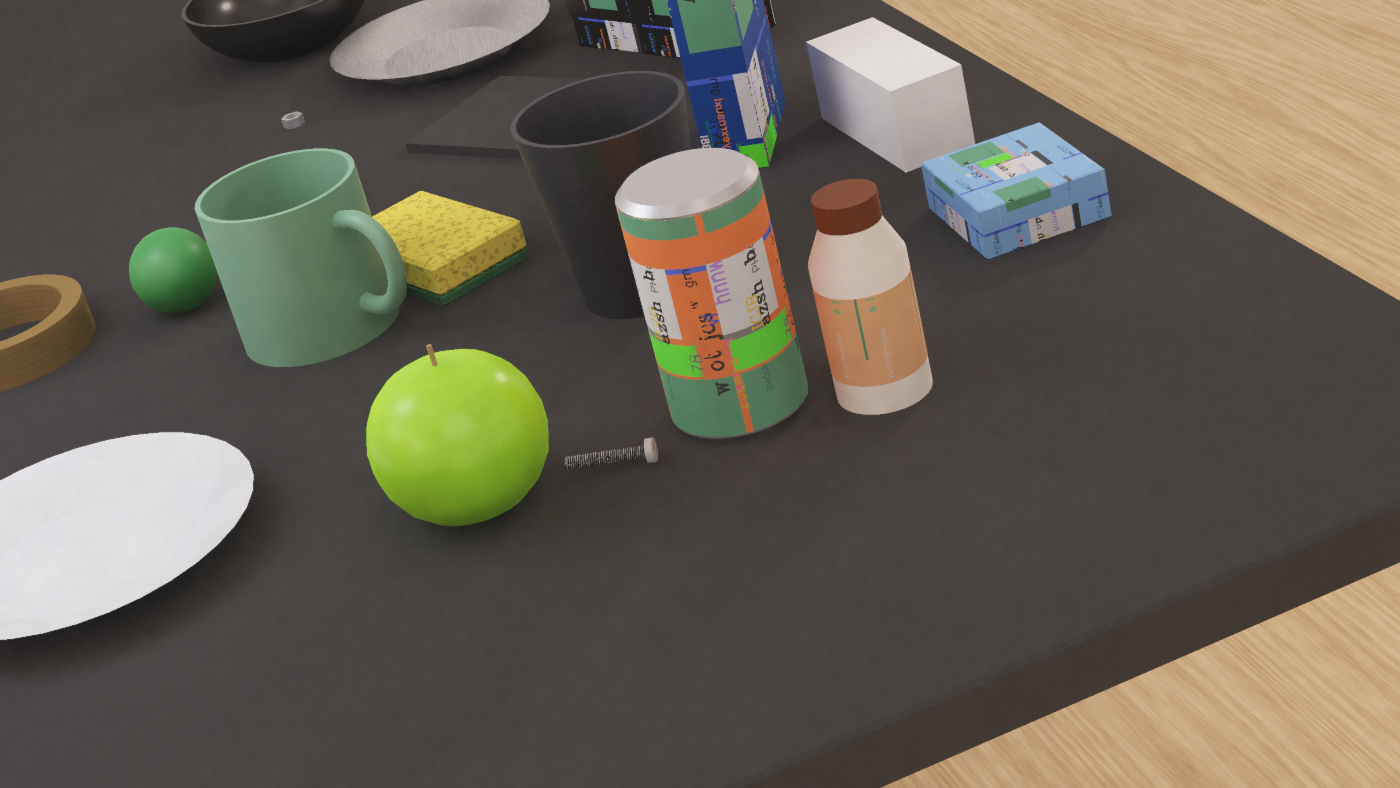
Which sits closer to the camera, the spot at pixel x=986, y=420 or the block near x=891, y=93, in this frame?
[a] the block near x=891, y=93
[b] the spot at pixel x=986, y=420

b

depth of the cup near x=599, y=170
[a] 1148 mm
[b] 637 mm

a

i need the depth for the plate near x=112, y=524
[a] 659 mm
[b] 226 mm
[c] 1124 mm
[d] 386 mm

c

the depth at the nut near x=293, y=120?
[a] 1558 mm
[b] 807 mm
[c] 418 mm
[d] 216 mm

a

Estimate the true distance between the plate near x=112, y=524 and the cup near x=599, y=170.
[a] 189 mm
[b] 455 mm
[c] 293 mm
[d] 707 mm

c

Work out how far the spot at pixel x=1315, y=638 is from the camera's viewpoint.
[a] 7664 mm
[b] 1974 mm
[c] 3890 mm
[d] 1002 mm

b

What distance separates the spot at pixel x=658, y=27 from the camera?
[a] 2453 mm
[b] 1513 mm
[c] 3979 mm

b

